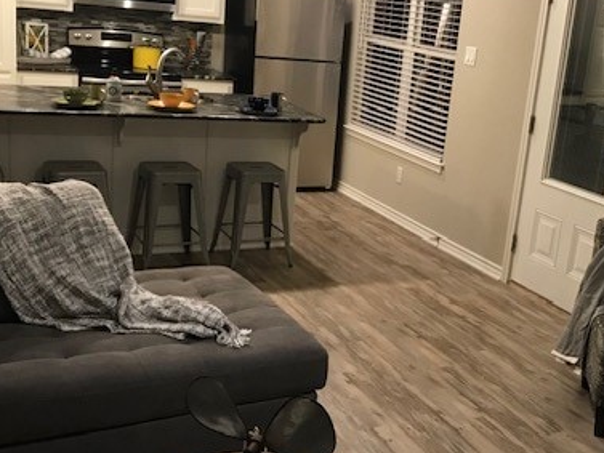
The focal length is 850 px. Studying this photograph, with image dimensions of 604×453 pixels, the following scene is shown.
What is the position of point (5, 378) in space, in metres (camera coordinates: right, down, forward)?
(-0.83, 0.43, 2.49)

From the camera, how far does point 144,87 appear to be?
638 centimetres

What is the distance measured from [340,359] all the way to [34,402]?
1762 millimetres

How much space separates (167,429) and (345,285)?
2.41 m

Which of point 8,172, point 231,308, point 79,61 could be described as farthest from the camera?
point 79,61

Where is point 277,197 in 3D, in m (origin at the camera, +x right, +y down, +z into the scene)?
(-0.15, -0.19, 5.58)

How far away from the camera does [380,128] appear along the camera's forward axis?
686 cm

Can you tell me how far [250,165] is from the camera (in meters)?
5.16

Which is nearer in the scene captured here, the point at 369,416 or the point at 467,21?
the point at 369,416

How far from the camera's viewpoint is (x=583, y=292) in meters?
3.81

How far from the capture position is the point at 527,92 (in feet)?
16.5

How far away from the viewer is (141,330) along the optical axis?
2893 mm

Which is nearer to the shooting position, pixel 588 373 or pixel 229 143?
pixel 588 373

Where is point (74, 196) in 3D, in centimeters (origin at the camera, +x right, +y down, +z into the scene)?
(-80, -11, 309)

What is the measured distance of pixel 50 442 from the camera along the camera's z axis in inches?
99.6

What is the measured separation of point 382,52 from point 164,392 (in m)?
4.71

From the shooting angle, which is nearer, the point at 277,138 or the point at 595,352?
the point at 595,352

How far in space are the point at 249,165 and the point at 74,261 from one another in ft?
7.51

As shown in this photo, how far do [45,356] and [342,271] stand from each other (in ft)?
9.08

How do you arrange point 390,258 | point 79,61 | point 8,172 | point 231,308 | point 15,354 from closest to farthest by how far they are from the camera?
point 15,354
point 231,308
point 8,172
point 390,258
point 79,61

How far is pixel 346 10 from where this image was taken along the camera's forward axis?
7046 millimetres

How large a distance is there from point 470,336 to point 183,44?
13.4 ft

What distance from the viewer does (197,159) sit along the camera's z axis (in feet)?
17.0
